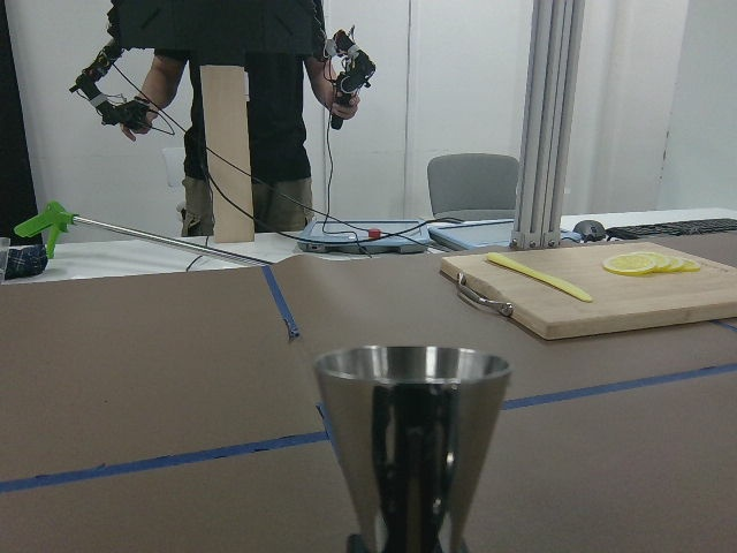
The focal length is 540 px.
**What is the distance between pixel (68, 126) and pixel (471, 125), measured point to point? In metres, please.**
1.87m

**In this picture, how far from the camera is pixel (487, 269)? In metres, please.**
0.63m

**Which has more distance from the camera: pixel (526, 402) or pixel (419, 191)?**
pixel (419, 191)

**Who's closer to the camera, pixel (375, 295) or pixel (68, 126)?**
pixel (375, 295)

